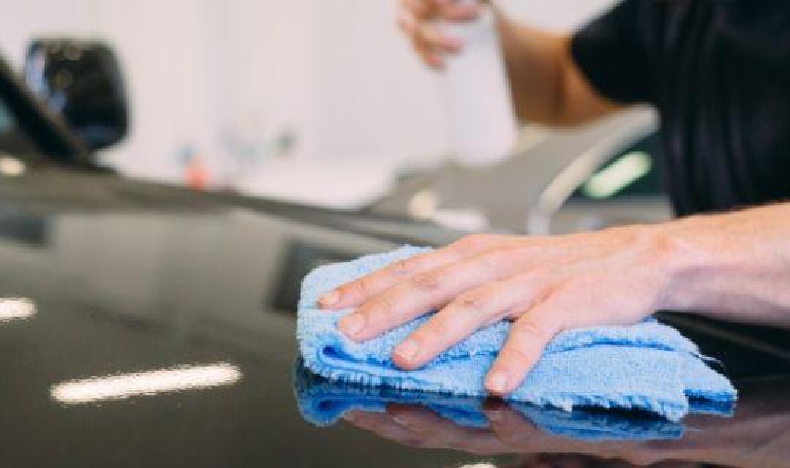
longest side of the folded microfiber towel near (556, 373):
8.7 inches
